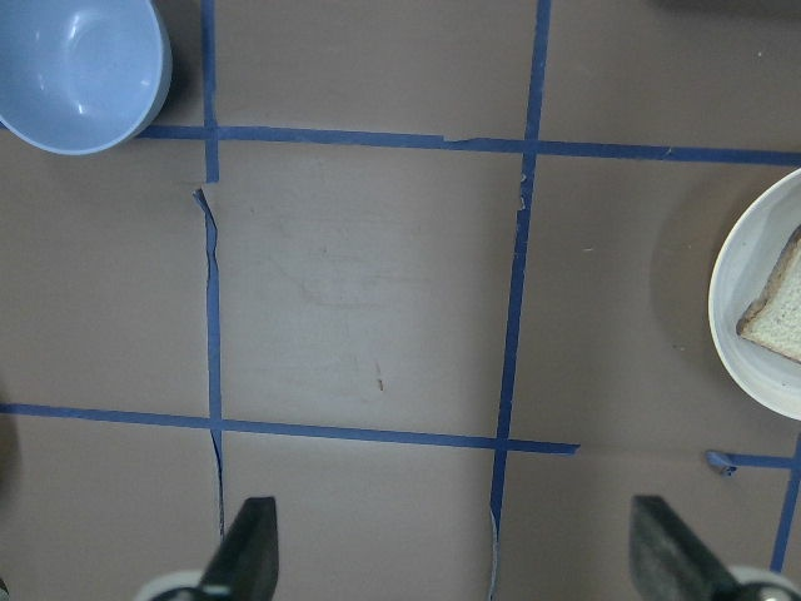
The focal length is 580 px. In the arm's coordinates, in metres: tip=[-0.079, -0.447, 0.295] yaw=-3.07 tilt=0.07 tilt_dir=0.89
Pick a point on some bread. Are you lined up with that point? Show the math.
Bread: pixel (769, 322)
Where the gripper would land: (441, 311)
Offset right in the picture ≈ 0.242 m
Offset up in the picture ≈ -0.006 m
Picture right, in the arm's axes = (cos(yaw), sin(yaw)) = (cos(-3.07), sin(-3.07)) = (-0.997, -0.072)
Picture up, in the arm's axes = (-sin(yaw), cos(yaw)) = (0.072, -0.997)
Move = offset right × picture right + offset up × picture up = 0.242 × (-0.997, -0.072) + (-0.006) × (0.072, -0.997) = (-0.242, -0.011) m
New position = tip + move = (-0.079, -0.447) + (-0.242, -0.011) = (-0.321, -0.458) m
Distance to move = √((-0.242)² + (-0.011)²) = 0.242 m
Lined up (within 0.02 m)? 0.242 ≥ 0.02, so no
